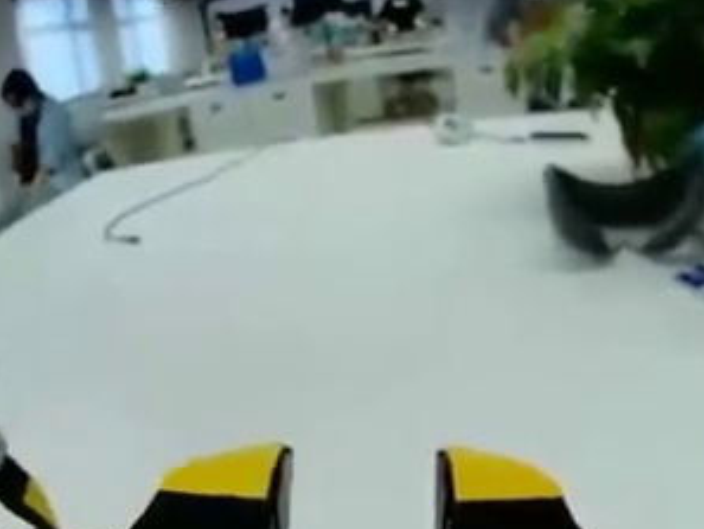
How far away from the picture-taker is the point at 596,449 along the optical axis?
0.869ft

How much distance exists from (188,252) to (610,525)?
579 millimetres

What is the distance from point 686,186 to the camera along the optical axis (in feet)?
1.351

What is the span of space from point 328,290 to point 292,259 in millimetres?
96

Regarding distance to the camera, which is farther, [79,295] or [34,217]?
[34,217]

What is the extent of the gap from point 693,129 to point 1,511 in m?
0.682

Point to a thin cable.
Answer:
(169,193)

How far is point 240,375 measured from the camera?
0.398 meters

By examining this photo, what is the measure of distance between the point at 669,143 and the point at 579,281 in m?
0.179

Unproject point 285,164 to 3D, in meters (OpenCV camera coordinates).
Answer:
(-0.134, -0.199, 0.992)

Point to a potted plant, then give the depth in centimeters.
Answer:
[674,58], 38.5 centimeters

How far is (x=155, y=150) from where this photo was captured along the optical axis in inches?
132.61

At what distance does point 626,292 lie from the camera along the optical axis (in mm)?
396

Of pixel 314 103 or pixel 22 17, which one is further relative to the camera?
pixel 22 17

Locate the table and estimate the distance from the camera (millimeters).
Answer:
(378,307), 459 millimeters

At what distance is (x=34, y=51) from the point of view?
3.623m

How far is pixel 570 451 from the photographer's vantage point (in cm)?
26.9

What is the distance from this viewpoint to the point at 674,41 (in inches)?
14.72

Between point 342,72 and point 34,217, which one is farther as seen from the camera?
point 342,72

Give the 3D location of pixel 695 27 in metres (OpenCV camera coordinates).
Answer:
(0.332, -0.217, 0.357)
